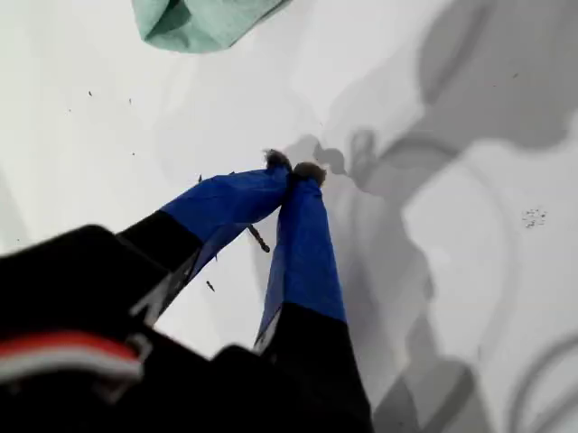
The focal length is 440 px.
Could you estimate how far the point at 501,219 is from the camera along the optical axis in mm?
146

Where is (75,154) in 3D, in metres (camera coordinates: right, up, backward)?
(-0.126, 0.037, -0.267)

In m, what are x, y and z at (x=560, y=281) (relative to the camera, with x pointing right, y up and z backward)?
(0.086, -0.021, -0.140)

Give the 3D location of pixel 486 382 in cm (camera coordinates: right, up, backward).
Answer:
(7.0, -5.8, -15.7)

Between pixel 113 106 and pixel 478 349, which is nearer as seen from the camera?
pixel 478 349

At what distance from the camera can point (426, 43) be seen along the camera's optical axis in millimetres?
149

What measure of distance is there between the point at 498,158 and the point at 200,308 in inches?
5.98

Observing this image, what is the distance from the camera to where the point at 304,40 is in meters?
0.17

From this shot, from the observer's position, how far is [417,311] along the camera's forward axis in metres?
0.17

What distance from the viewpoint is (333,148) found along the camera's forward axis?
173mm

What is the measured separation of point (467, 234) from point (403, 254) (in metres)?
0.02

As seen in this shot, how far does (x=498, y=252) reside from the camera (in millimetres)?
148

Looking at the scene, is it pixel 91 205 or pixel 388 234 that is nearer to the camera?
pixel 388 234

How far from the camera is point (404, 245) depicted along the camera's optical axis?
0.16m

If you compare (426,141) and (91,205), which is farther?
(91,205)

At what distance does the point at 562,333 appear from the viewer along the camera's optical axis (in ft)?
0.47

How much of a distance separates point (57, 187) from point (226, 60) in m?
0.15

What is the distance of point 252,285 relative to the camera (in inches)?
8.09

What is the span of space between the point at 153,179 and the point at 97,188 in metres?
0.05

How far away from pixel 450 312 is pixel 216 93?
0.13m
